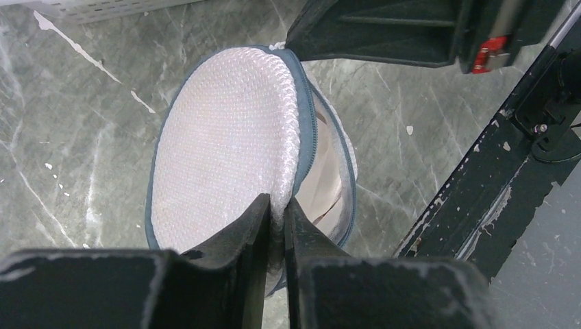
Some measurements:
Input: Where's the laundry bag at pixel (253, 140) relative to the claw, left or right? Answer in JSON.
Output: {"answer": "left"}
Input: Would moving the gripper 10 millimeters in its pointing direction leave it still before the laundry bag? Answer in JSON.
Output: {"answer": true}
